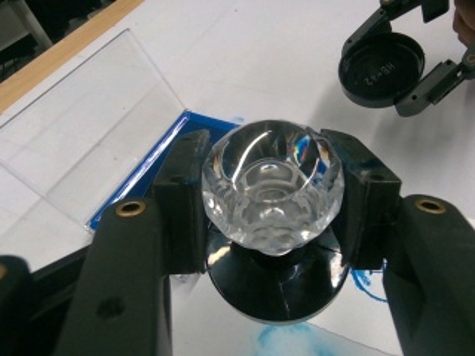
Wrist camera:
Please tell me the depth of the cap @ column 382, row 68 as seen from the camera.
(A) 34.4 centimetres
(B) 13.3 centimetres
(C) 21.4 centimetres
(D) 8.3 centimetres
C
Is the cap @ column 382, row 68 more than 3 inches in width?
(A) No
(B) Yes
A
